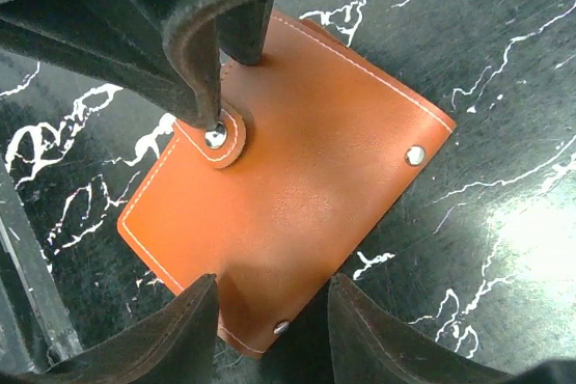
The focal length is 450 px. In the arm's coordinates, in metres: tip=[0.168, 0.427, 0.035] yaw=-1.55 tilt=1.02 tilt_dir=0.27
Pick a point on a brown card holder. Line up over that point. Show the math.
Brown card holder: pixel (252, 211)
Where the gripper would land: (277, 283)
Offset right in the image ≈ -0.007 m
Offset up in the image ≈ 0.025 m
Image right, in the arm's axes = (cos(yaw), sin(yaw)) = (cos(-1.55), sin(-1.55)) = (0.021, -1.000)
Image up, in the arm's axes = (-sin(yaw), cos(yaw)) = (1.000, 0.021)
Move = offset right × image right + offset up × image up = -0.007 × (0.021, -1.000) + 0.025 × (1.000, 0.021) = (0.025, 0.008) m
Target = tip + move = (0.168, 0.427) + (0.025, 0.008) = (0.193, 0.435) m
Distance to move = √(0.025² + 0.008²) = 0.026 m
Already lined up (within 0.02 m)? 0.026 ≥ 0.02, so no
